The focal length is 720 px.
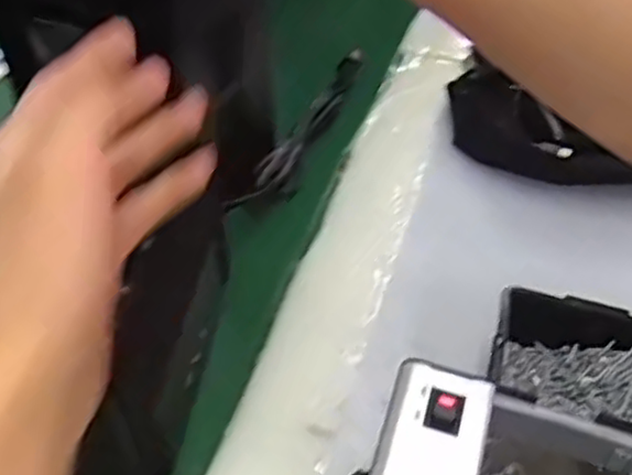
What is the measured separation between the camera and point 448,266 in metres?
0.564

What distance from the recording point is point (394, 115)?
2.173 feet

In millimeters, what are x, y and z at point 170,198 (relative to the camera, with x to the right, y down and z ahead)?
(-58, -15, 285)

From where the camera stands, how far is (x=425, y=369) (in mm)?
327

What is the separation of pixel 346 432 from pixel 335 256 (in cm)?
16.5

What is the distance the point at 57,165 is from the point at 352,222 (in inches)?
15.75

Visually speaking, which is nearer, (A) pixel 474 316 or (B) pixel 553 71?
(B) pixel 553 71

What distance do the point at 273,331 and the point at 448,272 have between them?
14.4 centimetres

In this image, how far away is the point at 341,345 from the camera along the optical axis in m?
0.516

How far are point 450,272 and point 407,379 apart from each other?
245 millimetres

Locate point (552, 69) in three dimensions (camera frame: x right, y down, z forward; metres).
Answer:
(0.086, -0.061, 0.267)

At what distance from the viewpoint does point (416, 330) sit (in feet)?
1.717

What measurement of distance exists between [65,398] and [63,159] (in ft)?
0.224

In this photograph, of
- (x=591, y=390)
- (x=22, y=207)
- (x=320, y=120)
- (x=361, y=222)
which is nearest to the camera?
(x=22, y=207)

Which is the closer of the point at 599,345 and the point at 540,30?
the point at 540,30

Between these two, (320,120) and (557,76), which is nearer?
(557,76)

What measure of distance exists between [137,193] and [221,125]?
275 mm

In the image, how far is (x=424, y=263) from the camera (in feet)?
1.829

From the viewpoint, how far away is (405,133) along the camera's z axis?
644 millimetres

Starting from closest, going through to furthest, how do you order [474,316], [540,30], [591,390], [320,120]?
[540,30]
[591,390]
[474,316]
[320,120]

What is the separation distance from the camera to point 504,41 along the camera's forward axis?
0.896ft

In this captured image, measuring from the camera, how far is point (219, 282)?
52.0cm

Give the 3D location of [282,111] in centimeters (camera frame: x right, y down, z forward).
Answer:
(-3.0, -11.2, 63.7)
